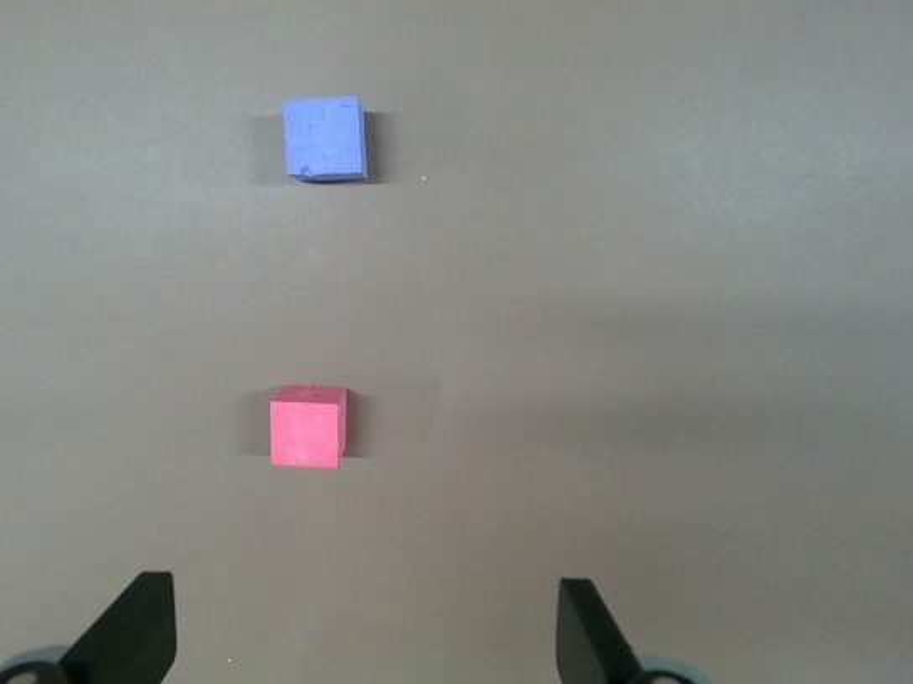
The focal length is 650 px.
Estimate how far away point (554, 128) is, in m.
0.57
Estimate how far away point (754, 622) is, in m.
0.67
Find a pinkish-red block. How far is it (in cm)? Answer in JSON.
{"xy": [307, 419], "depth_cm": 56.7}
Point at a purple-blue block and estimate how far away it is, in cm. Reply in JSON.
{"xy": [323, 128], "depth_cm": 51.8}
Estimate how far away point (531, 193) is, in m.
0.58
